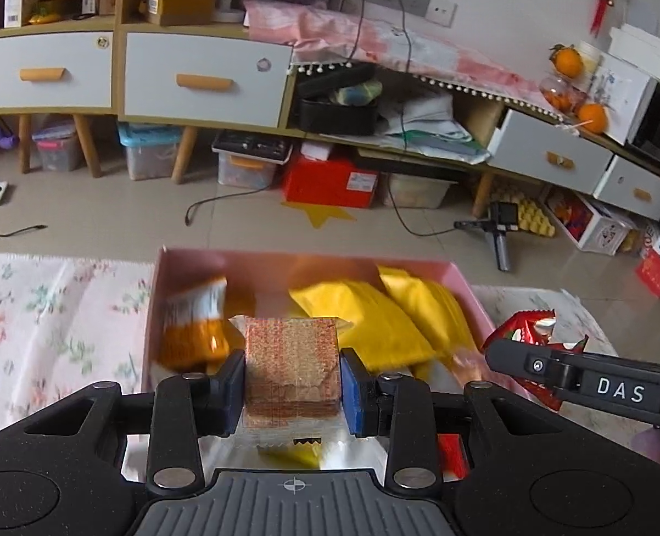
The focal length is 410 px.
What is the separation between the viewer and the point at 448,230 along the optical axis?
1117 mm

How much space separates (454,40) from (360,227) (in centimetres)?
66.4

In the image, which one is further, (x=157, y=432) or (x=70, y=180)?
(x=70, y=180)

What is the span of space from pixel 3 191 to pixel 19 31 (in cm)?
40.7

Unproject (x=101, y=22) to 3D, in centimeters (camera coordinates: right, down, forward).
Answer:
(-47.7, -52.7, 66.1)

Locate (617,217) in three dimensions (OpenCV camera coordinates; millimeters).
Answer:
(1061, -175, 1225)

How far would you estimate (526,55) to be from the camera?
1098mm

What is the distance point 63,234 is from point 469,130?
1066 mm

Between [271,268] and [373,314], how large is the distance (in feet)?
0.318

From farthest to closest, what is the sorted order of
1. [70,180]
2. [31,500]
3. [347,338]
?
1. [70,180]
2. [347,338]
3. [31,500]

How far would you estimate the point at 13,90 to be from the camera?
68.6 centimetres

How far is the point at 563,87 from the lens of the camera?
3.616 ft

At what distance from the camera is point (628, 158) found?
1.059 metres

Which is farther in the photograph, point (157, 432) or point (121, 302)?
point (121, 302)

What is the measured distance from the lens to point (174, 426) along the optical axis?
0.241ft

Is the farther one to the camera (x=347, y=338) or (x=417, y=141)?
(x=417, y=141)

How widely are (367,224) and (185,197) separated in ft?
1.523

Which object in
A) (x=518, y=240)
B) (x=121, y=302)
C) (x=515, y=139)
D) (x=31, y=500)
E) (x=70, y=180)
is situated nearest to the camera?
(x=31, y=500)

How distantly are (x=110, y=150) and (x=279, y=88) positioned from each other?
0.496 meters

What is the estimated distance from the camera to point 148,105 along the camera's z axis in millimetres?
806

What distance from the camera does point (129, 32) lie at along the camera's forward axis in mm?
679

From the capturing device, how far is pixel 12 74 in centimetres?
66.1

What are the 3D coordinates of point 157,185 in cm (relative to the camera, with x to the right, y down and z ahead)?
(-43.6, -20.9, 96.6)
